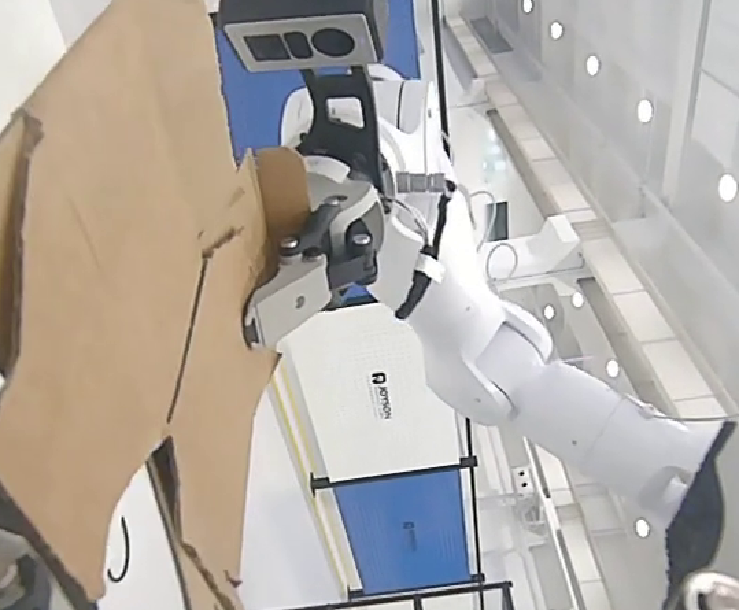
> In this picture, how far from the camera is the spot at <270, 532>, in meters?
3.263 m
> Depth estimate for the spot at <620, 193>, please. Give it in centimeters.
657.4 cm
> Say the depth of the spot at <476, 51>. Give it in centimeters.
745.2 cm
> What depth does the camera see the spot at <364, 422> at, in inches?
167.8 in
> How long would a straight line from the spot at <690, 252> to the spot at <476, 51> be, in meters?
3.312 m
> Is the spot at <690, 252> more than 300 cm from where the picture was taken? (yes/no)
Yes
